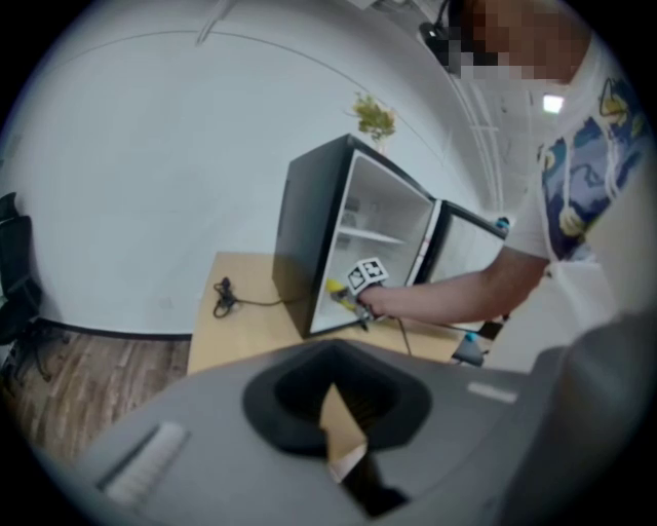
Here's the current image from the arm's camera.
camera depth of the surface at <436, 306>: 11.6 in
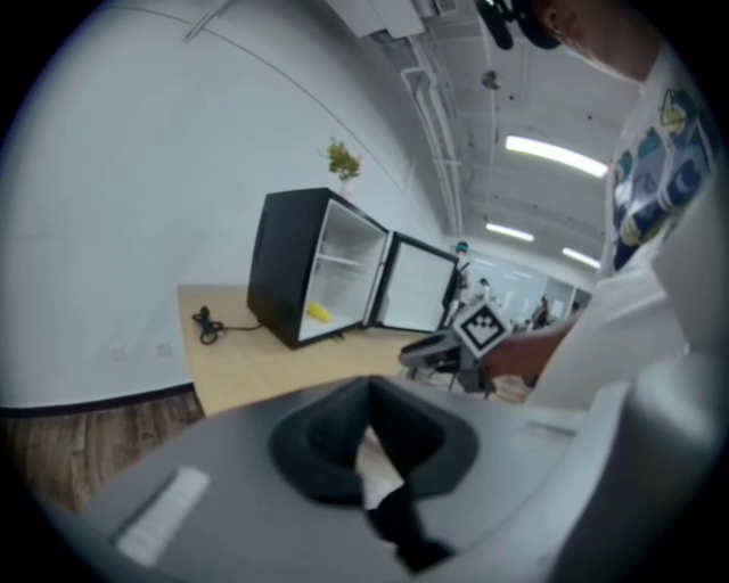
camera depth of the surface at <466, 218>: 184.4 in
